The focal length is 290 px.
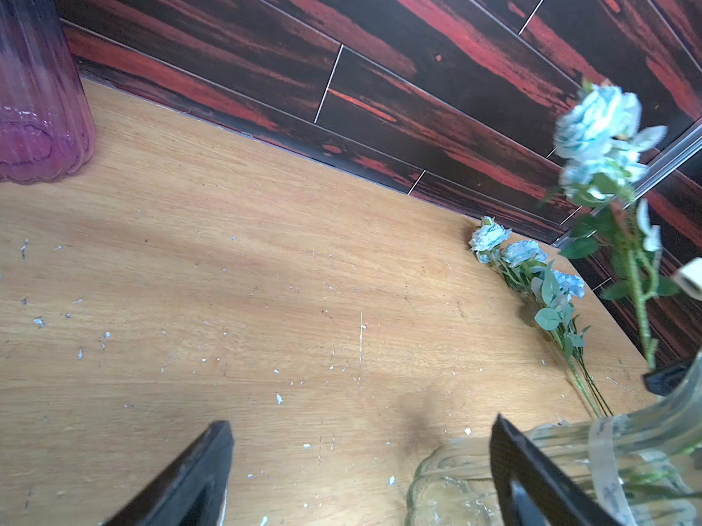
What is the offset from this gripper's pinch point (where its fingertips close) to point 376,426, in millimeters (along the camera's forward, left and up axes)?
(157, -21, -80)

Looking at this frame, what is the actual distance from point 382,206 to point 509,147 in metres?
0.276

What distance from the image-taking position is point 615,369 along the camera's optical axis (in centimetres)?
50.6

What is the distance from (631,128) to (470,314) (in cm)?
25.1

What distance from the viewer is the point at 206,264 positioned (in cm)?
27.8

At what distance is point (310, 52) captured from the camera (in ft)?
1.280

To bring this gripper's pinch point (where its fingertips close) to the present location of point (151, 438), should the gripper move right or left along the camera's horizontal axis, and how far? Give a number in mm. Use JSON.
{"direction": "left", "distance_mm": 125}

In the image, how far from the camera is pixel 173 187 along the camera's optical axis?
31.9 cm

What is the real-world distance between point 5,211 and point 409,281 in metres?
0.390

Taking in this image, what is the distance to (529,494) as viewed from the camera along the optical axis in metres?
0.072

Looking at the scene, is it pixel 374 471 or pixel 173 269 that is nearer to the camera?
pixel 374 471

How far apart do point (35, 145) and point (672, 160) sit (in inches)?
40.04

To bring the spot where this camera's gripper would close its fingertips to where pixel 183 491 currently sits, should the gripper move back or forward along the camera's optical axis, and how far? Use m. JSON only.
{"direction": "back", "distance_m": 0.027}

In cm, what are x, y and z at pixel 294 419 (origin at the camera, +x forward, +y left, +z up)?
(22.6, 4.3, -11.3)

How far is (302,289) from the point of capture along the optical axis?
310 mm

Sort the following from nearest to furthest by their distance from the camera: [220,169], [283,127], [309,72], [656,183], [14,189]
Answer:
[14,189] < [220,169] < [309,72] < [283,127] < [656,183]

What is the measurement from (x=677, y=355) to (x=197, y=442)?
86.1cm

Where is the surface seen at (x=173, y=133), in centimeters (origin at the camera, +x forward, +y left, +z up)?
(37.6, 22.3, 15.3)

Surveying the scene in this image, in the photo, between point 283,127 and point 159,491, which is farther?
point 283,127

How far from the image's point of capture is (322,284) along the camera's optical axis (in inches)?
12.87

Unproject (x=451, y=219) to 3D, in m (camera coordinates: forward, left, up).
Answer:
(0.587, -0.202, 0.081)

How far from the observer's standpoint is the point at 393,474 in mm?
233

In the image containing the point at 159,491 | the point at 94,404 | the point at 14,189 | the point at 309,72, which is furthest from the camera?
the point at 309,72

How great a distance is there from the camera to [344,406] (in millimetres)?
250

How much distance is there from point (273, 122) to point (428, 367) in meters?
0.385

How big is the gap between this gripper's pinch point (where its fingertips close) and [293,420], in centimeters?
15.2

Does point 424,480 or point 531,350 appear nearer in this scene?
point 424,480
